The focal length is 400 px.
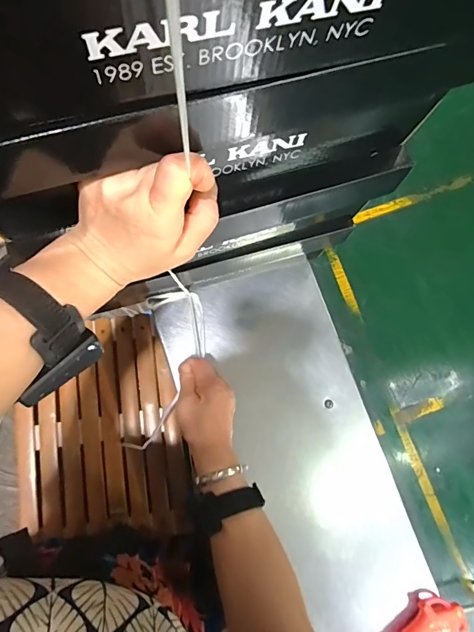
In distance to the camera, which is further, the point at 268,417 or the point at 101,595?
the point at 268,417

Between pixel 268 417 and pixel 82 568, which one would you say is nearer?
pixel 82 568

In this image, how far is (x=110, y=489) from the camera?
648 mm

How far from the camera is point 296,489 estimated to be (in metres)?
0.550

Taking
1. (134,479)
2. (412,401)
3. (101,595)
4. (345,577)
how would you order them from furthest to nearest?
(134,479) > (412,401) > (345,577) > (101,595)

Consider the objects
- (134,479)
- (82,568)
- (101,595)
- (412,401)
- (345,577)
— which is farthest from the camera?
(134,479)

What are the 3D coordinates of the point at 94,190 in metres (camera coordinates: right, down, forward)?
(-0.089, -0.078, 0.243)

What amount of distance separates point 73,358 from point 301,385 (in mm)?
349

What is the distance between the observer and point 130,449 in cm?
66.9

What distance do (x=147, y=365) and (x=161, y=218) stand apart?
1.636 ft

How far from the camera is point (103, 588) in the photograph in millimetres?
272

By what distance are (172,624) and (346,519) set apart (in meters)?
0.326

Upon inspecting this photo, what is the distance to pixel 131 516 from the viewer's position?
2.129 ft

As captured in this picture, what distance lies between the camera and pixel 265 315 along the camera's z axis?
0.576 meters

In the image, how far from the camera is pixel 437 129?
0.703 meters

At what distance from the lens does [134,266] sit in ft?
0.873

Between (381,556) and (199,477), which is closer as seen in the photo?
(199,477)

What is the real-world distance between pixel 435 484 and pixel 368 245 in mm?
358

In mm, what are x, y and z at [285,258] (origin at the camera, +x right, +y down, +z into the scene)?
(69, -82, 574)

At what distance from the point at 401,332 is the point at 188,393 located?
341 millimetres

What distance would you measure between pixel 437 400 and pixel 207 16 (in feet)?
1.904

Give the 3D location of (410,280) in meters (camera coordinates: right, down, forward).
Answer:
(0.265, -0.055, 0.625)

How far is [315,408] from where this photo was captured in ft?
1.823
